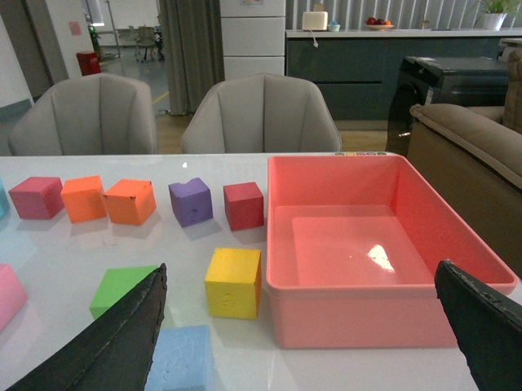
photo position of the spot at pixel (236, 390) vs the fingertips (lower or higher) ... Lower.
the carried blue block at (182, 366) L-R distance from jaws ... 79 mm to the left.
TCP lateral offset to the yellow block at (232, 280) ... 42 mm to the left.
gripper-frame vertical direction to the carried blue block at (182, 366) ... Down.
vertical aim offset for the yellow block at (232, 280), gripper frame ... 198 mm down.
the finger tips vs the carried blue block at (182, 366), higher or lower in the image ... Higher.
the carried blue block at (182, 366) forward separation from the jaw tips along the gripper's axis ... 98 mm.
